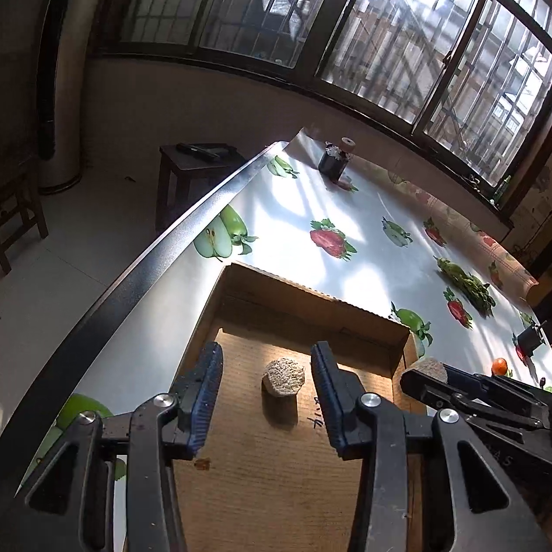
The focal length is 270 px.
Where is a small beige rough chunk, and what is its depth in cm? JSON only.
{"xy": [284, 377], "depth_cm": 19.2}
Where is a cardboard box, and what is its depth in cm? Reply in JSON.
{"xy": [267, 483], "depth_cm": 15.1}
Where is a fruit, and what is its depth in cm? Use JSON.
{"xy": [461, 316], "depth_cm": 38.3}
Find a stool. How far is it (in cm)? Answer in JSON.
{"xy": [186, 168], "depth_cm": 94.9}
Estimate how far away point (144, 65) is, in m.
1.010
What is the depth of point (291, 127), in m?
1.125
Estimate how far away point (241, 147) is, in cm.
124.9
